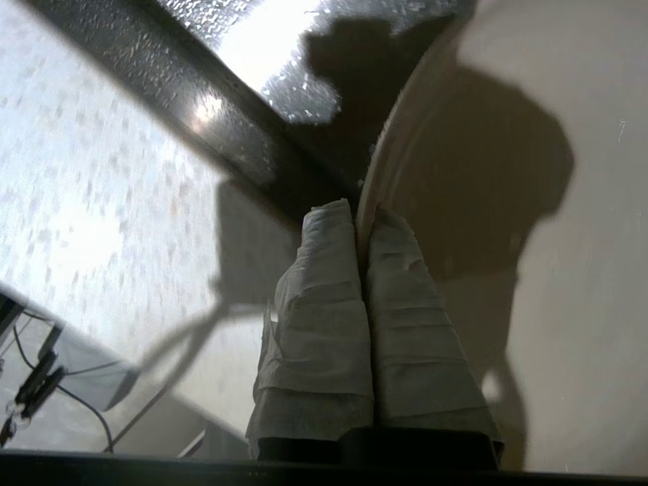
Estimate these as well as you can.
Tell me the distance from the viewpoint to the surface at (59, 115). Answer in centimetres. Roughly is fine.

Roughly 15 cm.

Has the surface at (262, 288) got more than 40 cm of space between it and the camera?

Nope.

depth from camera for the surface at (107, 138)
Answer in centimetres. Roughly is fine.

About 16 cm from the camera.

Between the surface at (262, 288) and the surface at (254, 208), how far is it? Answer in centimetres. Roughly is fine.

roughly 3 cm

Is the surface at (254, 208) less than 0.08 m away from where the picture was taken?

Nope.

